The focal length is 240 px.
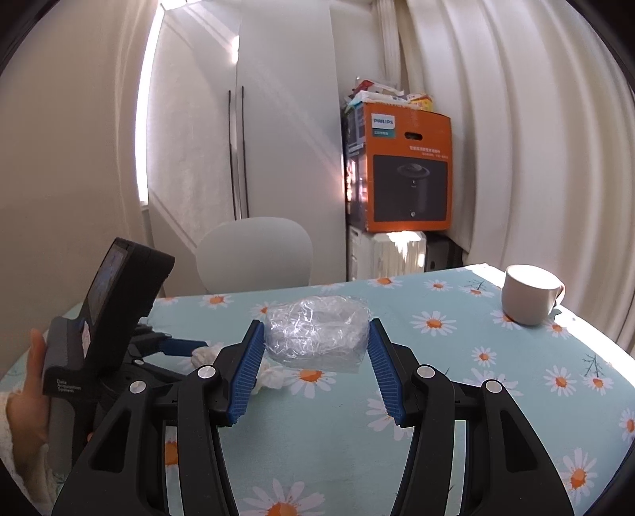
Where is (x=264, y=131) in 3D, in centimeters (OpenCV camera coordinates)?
(-21.2, -60.6, 97.9)

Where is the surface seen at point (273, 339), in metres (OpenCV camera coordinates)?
(-0.019, 0.036, 0.115)

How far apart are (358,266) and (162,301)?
0.885 m

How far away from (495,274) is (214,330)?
1.831 ft

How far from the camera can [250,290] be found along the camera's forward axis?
0.794 metres

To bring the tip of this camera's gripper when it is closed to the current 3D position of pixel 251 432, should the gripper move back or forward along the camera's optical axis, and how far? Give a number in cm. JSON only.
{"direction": "forward", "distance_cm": 3.5}

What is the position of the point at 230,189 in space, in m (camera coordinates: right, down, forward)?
(-0.374, -0.351, 1.051)

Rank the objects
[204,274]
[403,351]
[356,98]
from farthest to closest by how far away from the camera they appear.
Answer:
[356,98]
[204,274]
[403,351]

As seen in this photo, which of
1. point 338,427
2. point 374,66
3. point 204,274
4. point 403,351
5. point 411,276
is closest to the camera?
point 403,351

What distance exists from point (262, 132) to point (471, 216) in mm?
1024

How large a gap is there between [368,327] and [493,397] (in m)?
0.075

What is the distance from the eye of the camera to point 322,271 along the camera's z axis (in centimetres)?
125.5

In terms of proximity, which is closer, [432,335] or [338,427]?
[338,427]

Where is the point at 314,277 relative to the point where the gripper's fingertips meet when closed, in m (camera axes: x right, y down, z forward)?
(0.011, 0.026, 1.127)

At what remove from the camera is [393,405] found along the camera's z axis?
0.069 m

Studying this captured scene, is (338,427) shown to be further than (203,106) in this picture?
No

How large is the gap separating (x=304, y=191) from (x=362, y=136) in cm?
38.0

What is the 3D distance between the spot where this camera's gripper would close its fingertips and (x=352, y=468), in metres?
0.114

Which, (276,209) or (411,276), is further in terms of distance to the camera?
(276,209)

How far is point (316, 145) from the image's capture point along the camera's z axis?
3.428ft

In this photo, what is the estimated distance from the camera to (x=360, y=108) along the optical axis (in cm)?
80.3

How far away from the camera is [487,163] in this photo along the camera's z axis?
0.724 metres

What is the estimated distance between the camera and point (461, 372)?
8.06 inches

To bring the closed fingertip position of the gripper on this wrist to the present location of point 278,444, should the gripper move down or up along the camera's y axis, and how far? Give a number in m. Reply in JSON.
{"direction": "down", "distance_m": 0.105}

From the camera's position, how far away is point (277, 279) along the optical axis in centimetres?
79.9

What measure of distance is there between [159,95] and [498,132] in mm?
1531

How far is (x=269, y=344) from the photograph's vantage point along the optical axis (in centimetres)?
11.4
